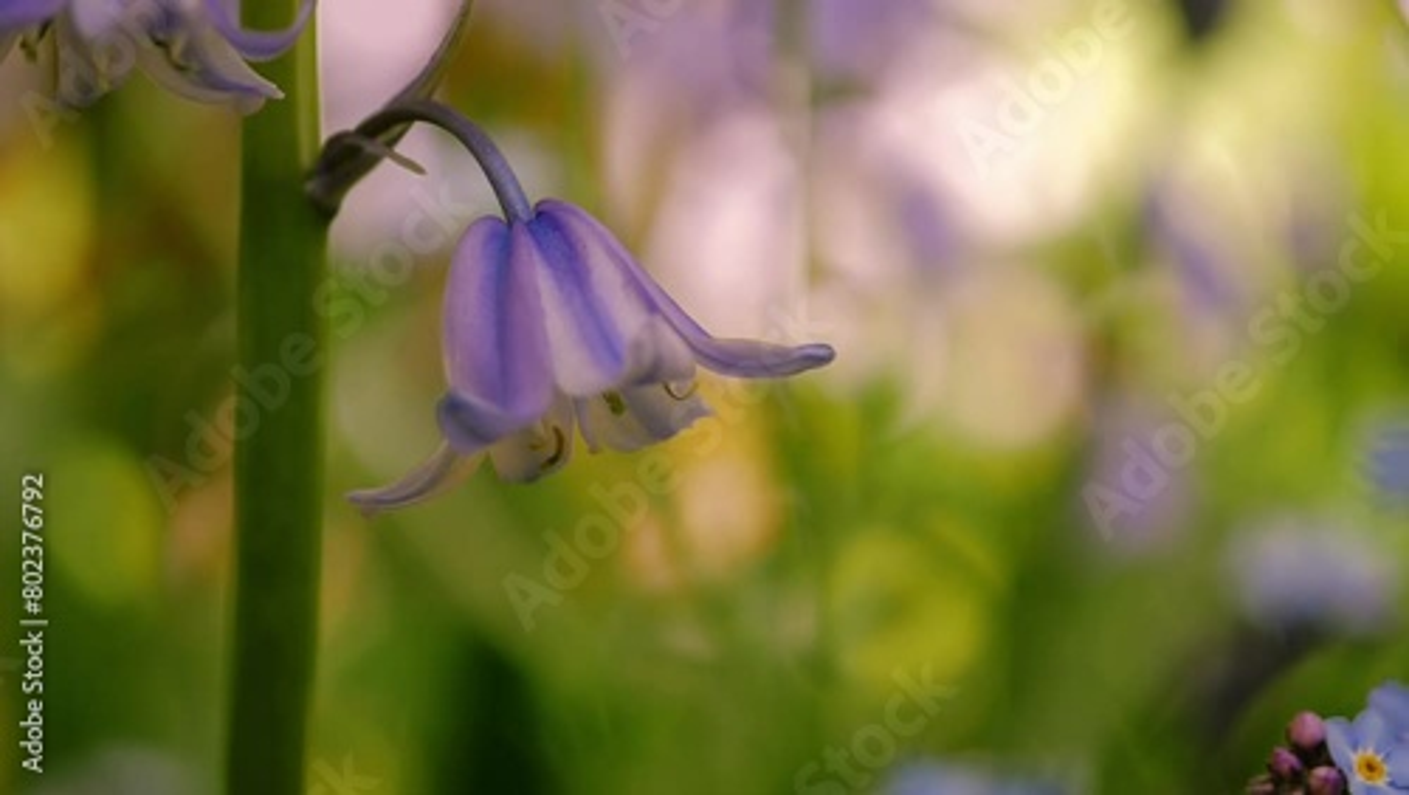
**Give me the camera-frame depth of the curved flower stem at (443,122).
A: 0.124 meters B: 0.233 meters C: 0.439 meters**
A

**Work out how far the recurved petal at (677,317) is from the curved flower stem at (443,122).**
0.014 meters.

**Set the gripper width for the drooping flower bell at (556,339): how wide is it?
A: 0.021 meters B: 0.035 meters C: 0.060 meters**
A

